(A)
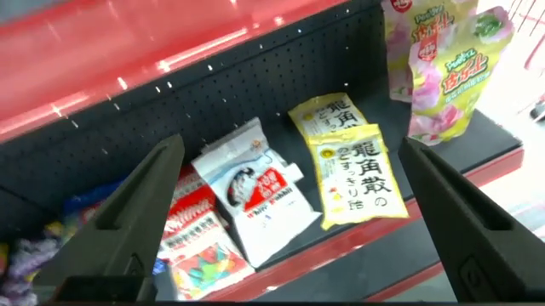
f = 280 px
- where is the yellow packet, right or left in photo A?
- Right
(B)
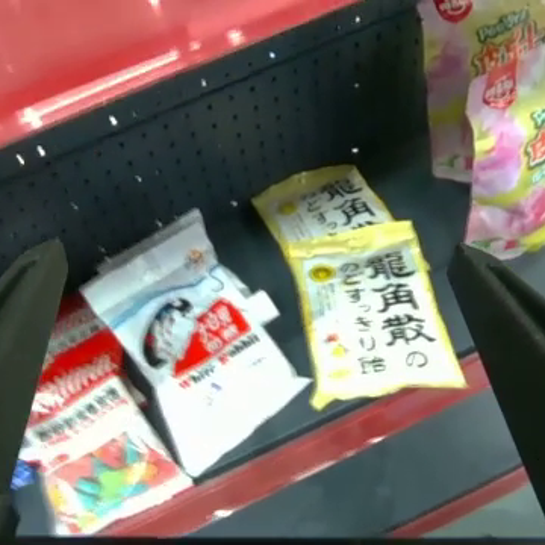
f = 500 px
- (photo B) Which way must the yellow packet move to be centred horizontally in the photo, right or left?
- Left
